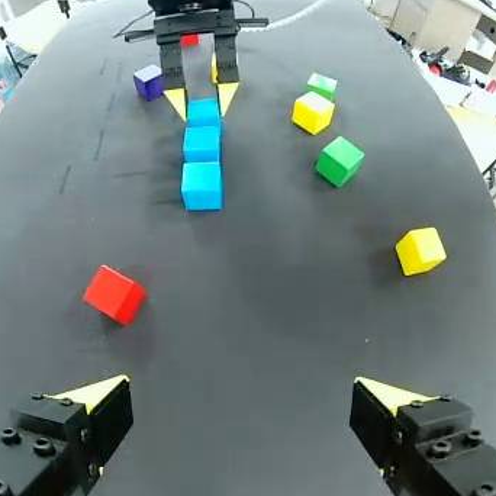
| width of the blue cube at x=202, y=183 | 3 centimeters |
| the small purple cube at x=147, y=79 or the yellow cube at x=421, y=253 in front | the yellow cube |
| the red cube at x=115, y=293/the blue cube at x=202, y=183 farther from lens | the blue cube |
